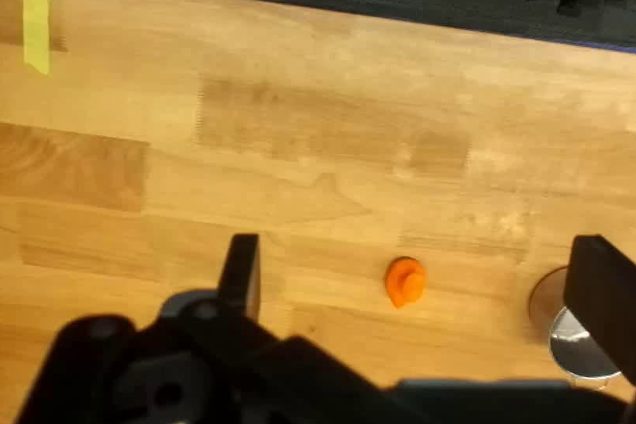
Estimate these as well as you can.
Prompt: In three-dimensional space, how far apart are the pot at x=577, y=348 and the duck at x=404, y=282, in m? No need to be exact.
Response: 0.20 m

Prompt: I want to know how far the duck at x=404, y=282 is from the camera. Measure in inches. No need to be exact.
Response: 23 in

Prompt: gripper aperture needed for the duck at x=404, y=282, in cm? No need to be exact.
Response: 4 cm

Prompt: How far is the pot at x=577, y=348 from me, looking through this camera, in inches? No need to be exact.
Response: 24 in

